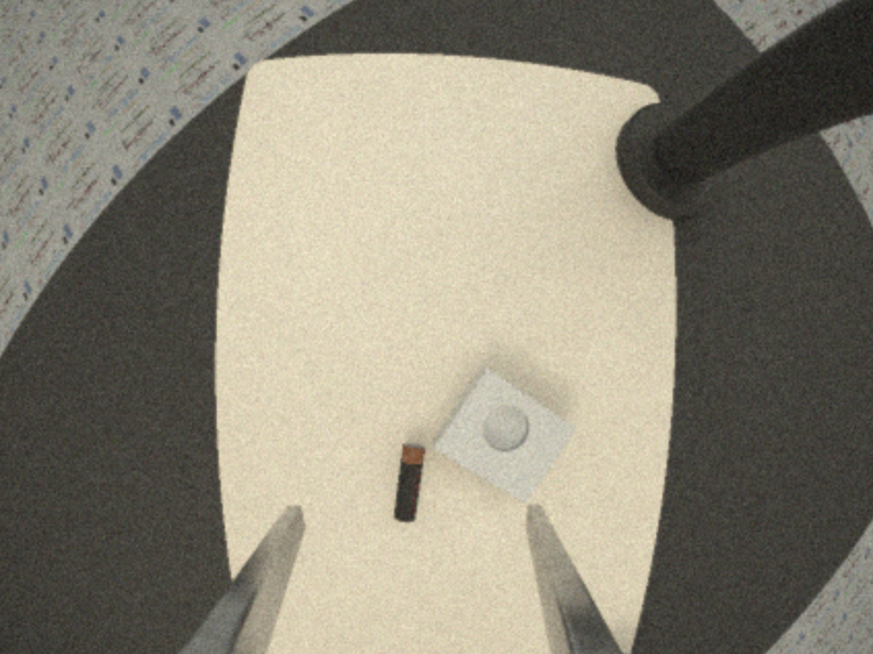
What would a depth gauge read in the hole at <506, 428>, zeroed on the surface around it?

7 mm

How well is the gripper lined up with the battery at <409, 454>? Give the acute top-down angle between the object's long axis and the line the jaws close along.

81 degrees

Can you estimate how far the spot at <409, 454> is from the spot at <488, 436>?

49 mm

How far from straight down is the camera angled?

3 degrees

